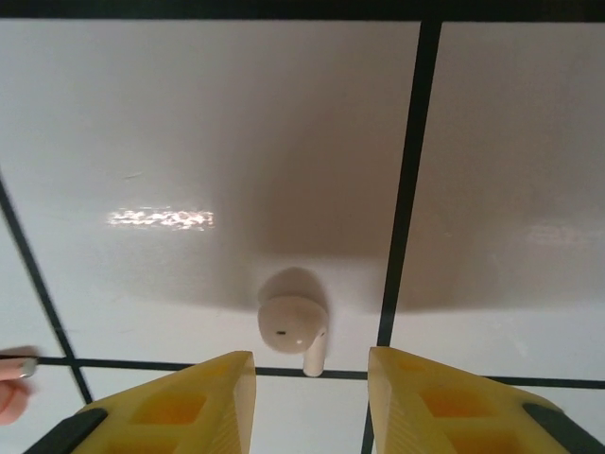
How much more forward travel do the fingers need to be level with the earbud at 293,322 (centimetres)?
0.9 cm
